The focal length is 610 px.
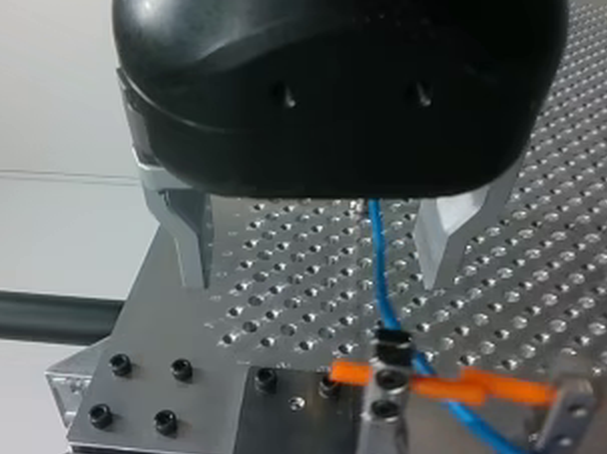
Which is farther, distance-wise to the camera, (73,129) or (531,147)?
(73,129)

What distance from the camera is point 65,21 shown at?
1.352 m

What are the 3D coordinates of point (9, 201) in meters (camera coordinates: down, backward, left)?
(-0.068, -1.557, 0.768)

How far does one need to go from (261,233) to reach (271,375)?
123 millimetres

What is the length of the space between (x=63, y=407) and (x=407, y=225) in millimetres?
234

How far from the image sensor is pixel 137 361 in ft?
0.986

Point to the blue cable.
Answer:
(379, 269)

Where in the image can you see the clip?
[389,343]

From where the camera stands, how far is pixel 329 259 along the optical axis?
1.217ft

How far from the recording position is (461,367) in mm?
305

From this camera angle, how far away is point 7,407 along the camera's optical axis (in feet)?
3.553

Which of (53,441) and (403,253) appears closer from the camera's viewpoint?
(403,253)

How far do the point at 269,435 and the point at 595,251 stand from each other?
0.238m

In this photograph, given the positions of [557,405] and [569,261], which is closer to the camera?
[557,405]

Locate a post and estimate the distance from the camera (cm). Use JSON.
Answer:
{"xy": [381, 413], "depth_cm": 9.5}

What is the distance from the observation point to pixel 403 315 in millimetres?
333

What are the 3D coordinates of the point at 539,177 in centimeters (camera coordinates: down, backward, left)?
(-3.6, -44.8, -16.9)

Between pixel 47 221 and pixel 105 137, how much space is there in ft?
0.850

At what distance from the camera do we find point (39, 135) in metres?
1.548

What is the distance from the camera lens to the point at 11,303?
370 millimetres
